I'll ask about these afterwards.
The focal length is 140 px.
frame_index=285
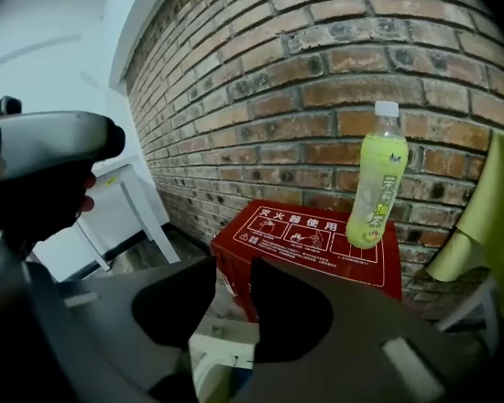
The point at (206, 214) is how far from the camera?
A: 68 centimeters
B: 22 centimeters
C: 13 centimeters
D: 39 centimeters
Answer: A
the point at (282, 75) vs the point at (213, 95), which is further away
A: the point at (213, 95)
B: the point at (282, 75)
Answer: A
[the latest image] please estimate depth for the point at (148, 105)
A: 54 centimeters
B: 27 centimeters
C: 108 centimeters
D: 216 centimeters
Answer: A
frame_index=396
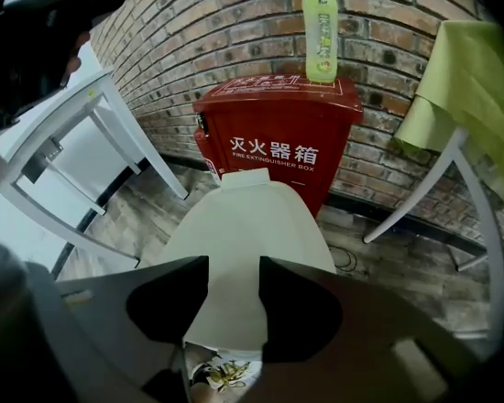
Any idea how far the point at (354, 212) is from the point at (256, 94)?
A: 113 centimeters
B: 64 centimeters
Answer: B
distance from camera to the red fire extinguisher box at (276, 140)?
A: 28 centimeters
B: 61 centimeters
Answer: A
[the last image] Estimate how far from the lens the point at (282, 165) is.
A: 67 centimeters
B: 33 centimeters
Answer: B
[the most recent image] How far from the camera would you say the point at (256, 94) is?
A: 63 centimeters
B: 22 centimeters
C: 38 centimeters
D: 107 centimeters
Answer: B
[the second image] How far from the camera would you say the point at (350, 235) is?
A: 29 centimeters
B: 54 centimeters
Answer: B
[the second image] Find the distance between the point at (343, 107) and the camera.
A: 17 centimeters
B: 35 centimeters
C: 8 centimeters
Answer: A
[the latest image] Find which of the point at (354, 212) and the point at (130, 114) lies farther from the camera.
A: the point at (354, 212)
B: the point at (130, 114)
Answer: A
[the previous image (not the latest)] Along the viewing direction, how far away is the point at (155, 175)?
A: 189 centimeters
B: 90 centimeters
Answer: B
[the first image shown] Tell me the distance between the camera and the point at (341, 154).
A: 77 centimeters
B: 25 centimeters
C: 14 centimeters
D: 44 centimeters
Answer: B
